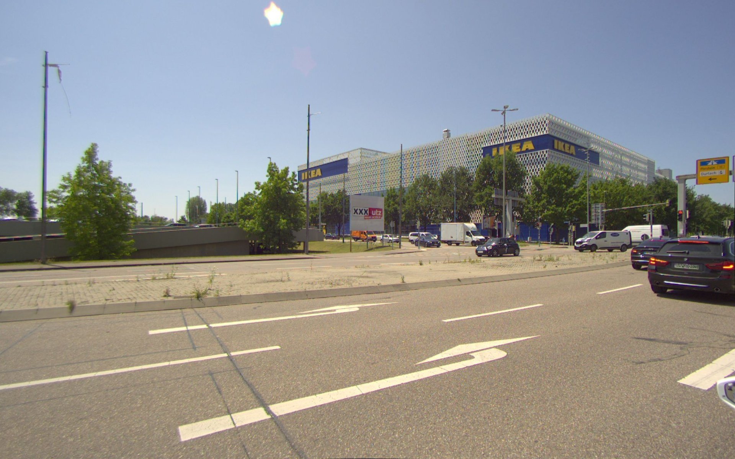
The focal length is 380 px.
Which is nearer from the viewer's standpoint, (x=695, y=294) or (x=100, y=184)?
(x=695, y=294)

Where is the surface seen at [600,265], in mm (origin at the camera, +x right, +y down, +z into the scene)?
(10446, 1439, 17139)

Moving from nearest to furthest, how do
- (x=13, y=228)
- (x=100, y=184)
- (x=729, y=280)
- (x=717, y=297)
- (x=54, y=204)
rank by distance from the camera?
(x=729, y=280), (x=717, y=297), (x=54, y=204), (x=100, y=184), (x=13, y=228)

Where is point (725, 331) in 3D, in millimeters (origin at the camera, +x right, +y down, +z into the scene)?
(5601, 1510, 5950)

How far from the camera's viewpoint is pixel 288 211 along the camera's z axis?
33.1 metres

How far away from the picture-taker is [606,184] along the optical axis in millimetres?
72875

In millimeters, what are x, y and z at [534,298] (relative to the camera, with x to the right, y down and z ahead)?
(3890, 1495, 8895)

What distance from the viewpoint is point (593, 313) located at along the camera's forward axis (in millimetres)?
7169

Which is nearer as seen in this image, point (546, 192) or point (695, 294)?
point (695, 294)

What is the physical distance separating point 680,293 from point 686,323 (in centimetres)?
385

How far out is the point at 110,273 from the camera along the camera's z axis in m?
17.0

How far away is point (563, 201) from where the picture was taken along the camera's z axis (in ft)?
231

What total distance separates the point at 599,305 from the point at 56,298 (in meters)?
11.6

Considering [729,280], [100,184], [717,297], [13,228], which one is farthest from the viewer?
[13,228]

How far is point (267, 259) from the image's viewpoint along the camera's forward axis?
25.2m

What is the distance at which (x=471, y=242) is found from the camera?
5155 cm

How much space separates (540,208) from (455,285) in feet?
230

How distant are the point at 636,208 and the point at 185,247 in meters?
76.9

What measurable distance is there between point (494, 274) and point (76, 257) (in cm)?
2641

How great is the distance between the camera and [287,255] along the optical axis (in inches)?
1096

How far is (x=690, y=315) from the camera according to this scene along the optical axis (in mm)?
6996

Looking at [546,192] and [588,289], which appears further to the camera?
[546,192]

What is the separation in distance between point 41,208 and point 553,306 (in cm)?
2588
